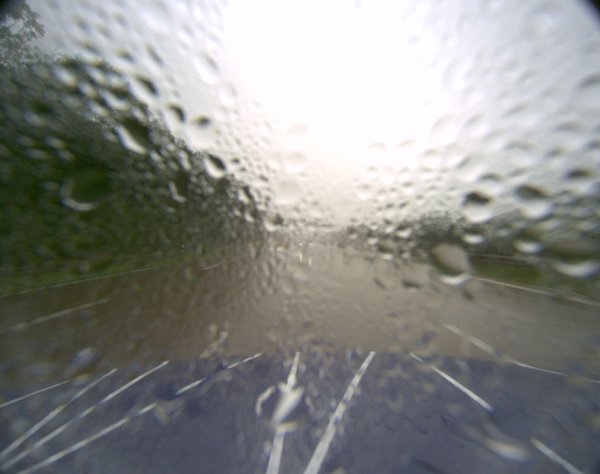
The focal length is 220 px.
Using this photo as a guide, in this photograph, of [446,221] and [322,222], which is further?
[322,222]

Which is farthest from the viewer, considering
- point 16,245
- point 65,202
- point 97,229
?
point 65,202

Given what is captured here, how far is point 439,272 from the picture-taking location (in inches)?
432

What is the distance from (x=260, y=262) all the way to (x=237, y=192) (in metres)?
54.6

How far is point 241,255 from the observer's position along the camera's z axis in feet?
80.3

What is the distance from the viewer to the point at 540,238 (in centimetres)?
3216

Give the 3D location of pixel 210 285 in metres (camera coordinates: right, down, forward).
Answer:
(-3.46, 1.86, 8.48)

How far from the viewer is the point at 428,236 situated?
181ft

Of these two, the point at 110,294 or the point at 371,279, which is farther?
the point at 371,279

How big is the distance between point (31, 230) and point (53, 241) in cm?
117

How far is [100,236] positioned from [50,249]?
374 centimetres

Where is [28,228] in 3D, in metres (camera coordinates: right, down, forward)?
(-16.20, -0.52, 13.05)

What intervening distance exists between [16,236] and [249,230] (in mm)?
60127

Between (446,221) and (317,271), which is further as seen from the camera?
(446,221)

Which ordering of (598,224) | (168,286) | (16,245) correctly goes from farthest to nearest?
(598,224)
(16,245)
(168,286)

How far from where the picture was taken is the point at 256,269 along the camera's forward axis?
1243cm

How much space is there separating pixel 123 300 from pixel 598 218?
138 ft

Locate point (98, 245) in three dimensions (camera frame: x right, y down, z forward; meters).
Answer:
(-15.12, 0.64, 16.44)

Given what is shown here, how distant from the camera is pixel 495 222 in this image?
72.0 m

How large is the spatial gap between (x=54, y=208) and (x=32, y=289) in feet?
55.5

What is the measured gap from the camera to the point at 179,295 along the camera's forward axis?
708cm

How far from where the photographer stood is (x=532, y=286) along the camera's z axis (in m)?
6.92

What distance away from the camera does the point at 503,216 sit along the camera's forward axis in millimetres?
72163
